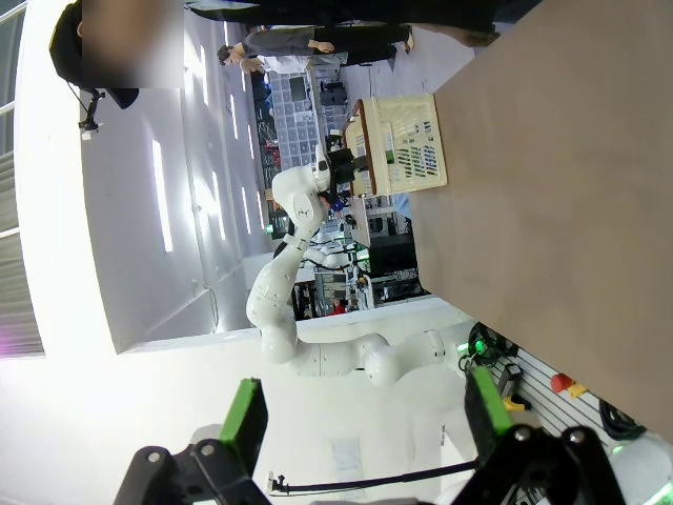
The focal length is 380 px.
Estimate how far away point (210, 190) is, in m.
4.787
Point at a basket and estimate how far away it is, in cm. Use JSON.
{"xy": [393, 132], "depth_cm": 90.8}
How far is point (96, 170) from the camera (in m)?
2.151
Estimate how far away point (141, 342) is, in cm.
243.2
